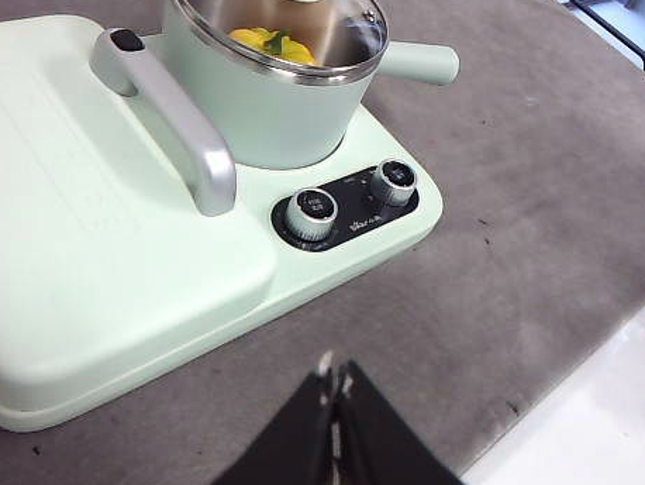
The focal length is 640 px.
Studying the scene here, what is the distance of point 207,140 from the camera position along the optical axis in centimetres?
36.1

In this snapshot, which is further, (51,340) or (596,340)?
(596,340)

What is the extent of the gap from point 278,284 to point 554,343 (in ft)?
0.84

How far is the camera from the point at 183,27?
0.40 m

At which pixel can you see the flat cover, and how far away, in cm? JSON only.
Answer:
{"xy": [30, 186], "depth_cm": 35.3}

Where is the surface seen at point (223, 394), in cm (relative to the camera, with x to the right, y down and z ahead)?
(-6.2, 9.5, 40.5)

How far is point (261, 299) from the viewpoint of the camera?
38.3cm

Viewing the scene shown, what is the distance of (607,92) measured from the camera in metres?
0.83

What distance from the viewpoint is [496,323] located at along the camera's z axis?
0.52 meters

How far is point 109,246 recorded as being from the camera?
34.5 centimetres

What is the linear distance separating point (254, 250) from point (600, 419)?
30.5 centimetres

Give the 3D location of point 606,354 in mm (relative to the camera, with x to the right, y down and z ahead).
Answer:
(237, 94, 534)

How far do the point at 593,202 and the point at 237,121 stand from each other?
421 mm

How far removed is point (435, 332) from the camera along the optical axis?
0.49 meters

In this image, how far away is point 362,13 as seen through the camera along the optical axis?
0.46m

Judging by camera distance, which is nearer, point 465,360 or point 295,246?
point 295,246

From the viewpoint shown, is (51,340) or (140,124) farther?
(140,124)

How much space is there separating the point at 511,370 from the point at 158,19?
1.510ft
